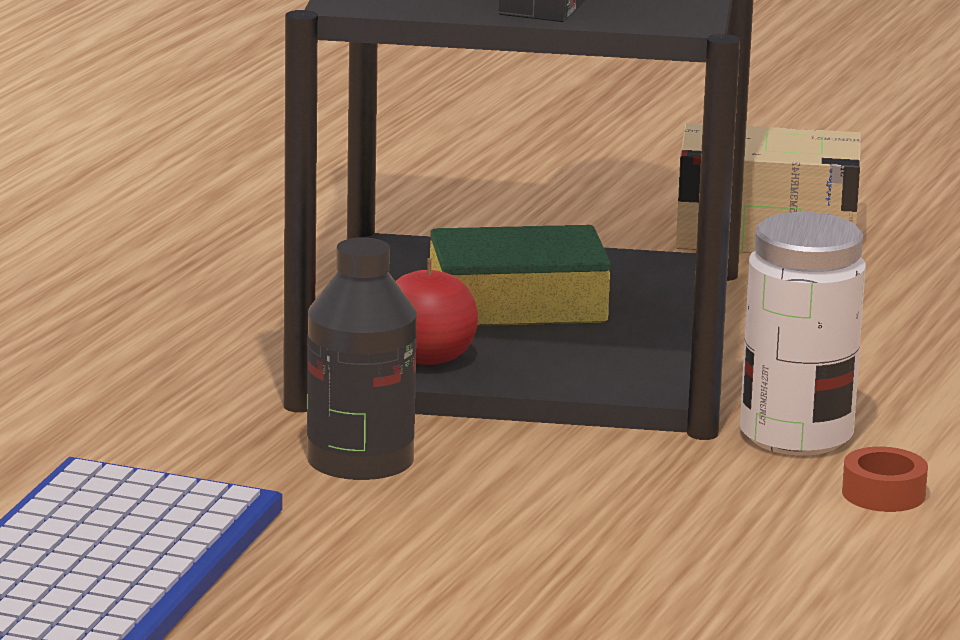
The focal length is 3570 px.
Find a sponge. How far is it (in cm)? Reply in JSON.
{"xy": [528, 272], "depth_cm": 219.2}
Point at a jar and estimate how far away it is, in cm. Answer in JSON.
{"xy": [802, 333], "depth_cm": 203.5}
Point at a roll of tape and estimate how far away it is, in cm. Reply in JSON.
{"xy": [884, 479], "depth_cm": 199.6}
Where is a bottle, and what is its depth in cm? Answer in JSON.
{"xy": [361, 368], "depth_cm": 199.7}
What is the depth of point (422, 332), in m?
2.113
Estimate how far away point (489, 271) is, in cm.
218.8
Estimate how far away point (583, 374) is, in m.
2.136
